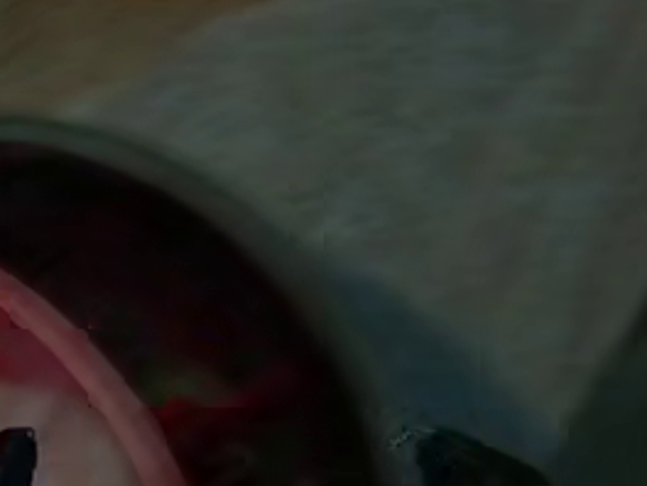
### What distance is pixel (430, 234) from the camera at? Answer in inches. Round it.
10in

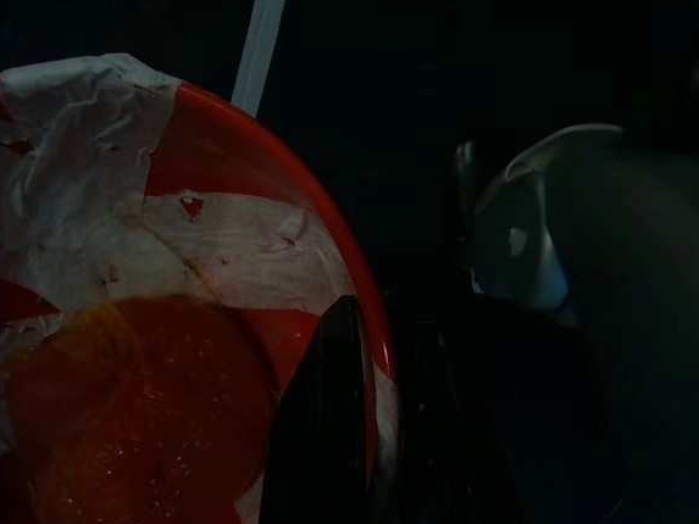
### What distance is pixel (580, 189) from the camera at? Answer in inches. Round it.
9in

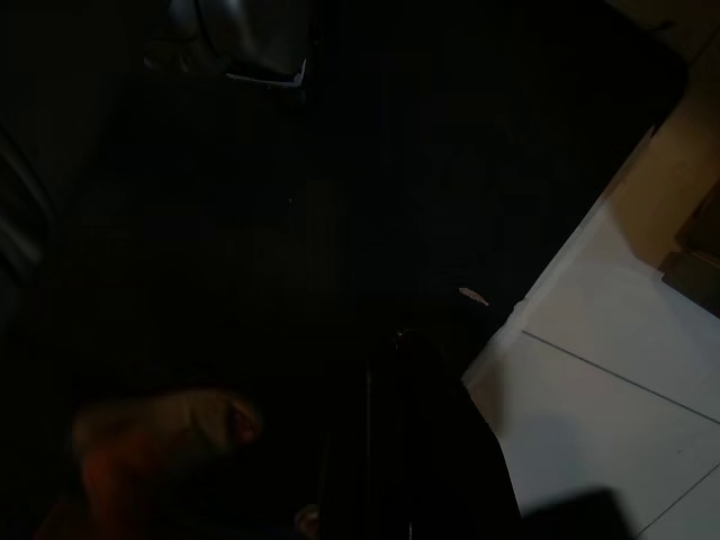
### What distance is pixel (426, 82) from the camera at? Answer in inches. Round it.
19in

